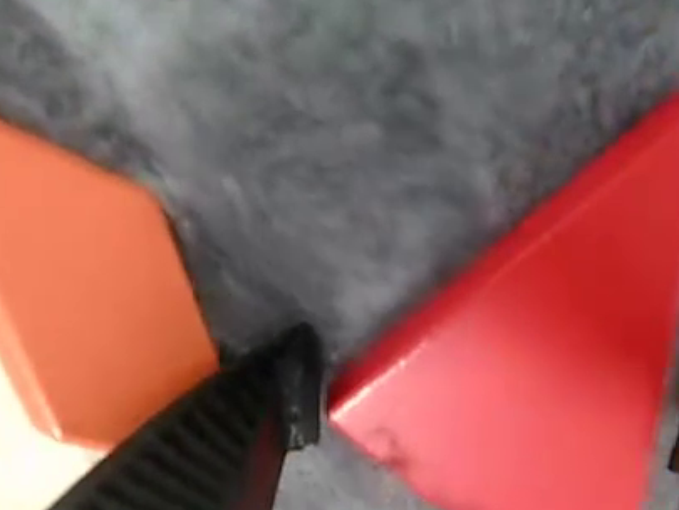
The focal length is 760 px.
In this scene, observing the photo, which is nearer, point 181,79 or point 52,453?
point 181,79

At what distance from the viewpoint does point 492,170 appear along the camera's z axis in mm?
107

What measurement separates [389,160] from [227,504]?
0.164 ft

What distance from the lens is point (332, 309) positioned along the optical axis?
0.120 m

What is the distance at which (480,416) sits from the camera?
4.71 inches

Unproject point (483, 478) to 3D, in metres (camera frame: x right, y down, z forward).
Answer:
(0.023, 0.036, 0.125)

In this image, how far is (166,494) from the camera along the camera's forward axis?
0.299 ft

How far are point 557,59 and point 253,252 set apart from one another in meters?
0.051

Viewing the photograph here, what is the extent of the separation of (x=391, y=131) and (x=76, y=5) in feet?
0.147

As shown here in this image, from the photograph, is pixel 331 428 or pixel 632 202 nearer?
pixel 632 202

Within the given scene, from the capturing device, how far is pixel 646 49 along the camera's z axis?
0.318ft

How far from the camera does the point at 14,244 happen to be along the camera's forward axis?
9.3 centimetres

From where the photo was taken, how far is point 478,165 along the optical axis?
0.106 m

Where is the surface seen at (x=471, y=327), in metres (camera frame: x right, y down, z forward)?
(0.020, 0.011, 0.113)

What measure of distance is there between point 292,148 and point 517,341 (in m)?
0.044

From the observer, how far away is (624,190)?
0.101 m
